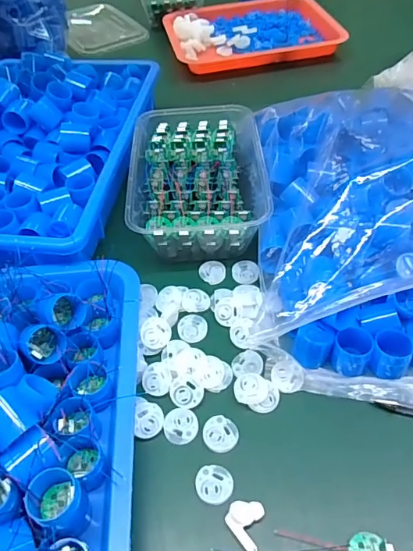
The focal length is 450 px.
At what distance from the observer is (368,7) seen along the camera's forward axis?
1410 mm

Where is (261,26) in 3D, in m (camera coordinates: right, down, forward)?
(0.099, -0.452, 0.819)

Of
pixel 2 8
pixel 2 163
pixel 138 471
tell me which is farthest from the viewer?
pixel 2 8

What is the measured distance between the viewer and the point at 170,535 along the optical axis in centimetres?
30.5

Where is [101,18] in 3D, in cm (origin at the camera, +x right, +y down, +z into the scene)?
(-21.5, -52.8, 92.8)

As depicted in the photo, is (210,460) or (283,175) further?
(283,175)

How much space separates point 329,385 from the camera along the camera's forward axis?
0.364m

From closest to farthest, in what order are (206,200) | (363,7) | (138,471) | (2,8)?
(138,471) < (206,200) < (2,8) < (363,7)

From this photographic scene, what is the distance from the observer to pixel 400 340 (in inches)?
14.26

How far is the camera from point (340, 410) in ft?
1.147

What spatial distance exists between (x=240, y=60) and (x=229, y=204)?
16.28 inches

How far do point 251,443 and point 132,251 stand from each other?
0.769ft

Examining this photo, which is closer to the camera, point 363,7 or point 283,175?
point 283,175

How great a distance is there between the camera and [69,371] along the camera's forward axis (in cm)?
35.3

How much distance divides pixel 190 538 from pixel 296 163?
34.4 cm

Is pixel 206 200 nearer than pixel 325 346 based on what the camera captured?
No

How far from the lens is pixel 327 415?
34.8 cm

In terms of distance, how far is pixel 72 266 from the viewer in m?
0.413

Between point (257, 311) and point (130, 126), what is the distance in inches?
10.55

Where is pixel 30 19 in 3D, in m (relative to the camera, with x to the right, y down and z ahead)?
(-0.265, -0.385, 0.682)

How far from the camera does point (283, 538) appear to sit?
29.7cm

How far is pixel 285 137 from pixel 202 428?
30.3cm

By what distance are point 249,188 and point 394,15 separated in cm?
124.4
